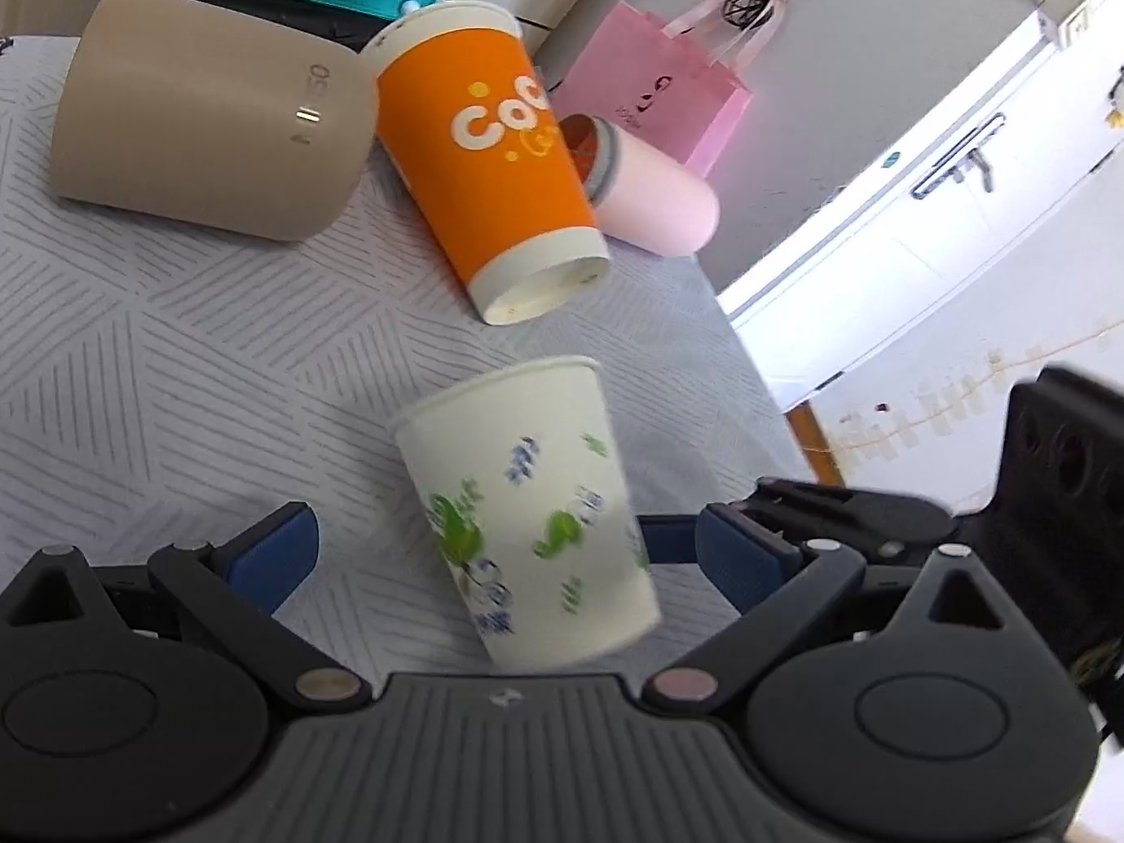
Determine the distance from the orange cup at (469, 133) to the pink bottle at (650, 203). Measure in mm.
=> 143mm
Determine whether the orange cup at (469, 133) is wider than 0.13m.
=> No
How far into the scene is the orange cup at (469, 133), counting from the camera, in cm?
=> 23.0cm
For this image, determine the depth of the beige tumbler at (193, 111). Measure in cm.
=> 15.0cm
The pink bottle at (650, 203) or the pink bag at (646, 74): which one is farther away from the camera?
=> The pink bag
